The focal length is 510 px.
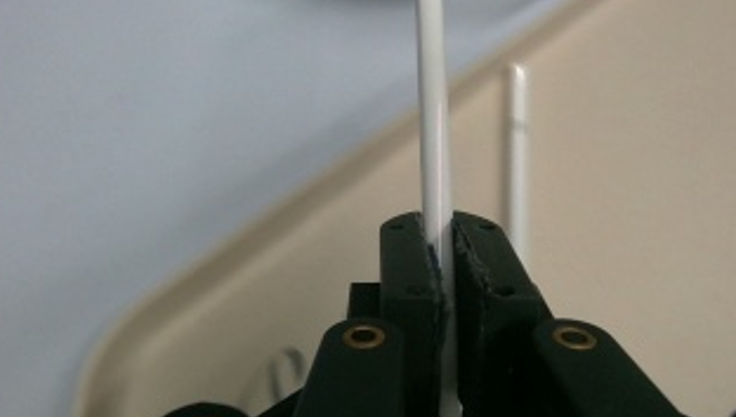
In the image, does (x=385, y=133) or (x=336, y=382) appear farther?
(x=385, y=133)

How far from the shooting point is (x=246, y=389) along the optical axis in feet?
0.506

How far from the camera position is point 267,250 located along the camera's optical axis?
174 mm

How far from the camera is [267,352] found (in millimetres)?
160

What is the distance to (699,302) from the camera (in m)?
0.176

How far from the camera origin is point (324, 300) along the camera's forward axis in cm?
16.8

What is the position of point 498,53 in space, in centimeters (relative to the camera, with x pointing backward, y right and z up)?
(-20.9, 5.4, 6.4)

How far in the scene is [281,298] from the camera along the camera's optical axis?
6.59 inches

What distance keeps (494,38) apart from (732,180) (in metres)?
0.115

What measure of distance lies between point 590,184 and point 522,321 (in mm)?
140

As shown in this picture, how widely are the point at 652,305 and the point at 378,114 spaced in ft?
0.406

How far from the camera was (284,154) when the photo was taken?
0.637 ft

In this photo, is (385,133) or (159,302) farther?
(385,133)

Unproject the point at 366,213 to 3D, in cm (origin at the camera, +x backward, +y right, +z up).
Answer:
(-18.3, 0.0, -0.2)

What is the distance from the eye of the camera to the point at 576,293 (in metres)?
0.175

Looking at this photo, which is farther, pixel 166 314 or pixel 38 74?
pixel 38 74

